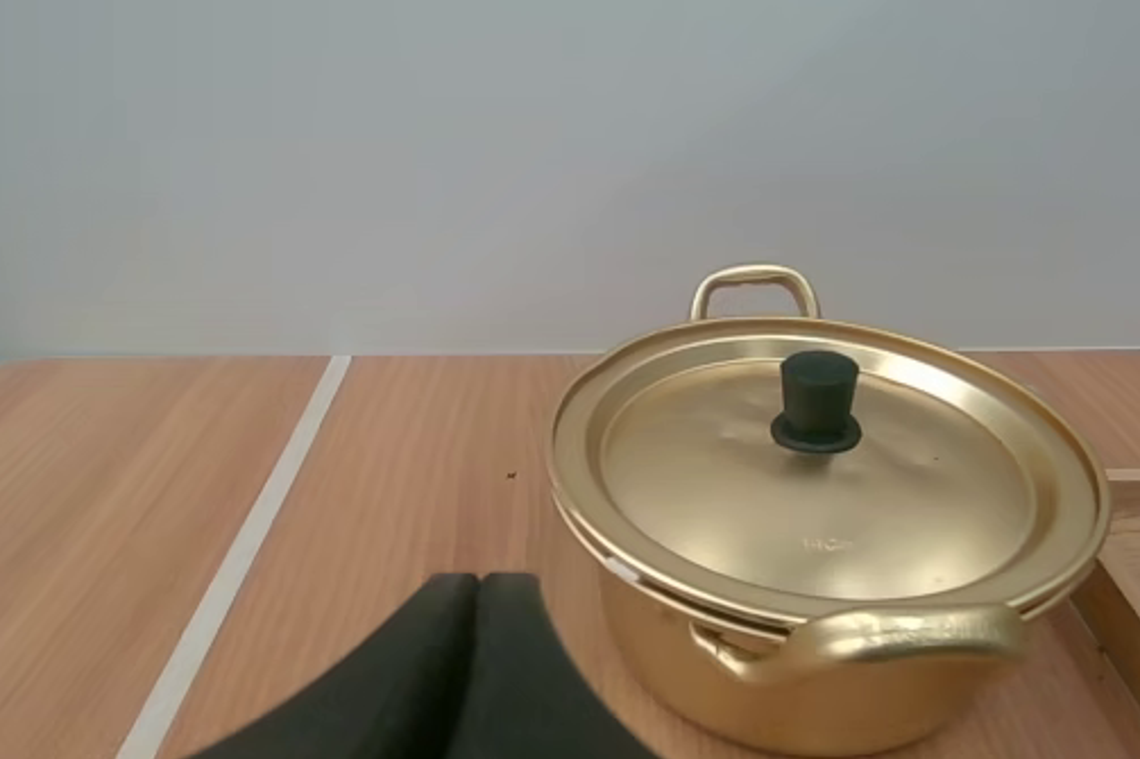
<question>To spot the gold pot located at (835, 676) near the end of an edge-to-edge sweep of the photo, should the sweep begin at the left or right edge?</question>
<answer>Left.</answer>
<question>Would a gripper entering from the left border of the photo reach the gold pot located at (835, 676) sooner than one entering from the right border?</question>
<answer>No.</answer>
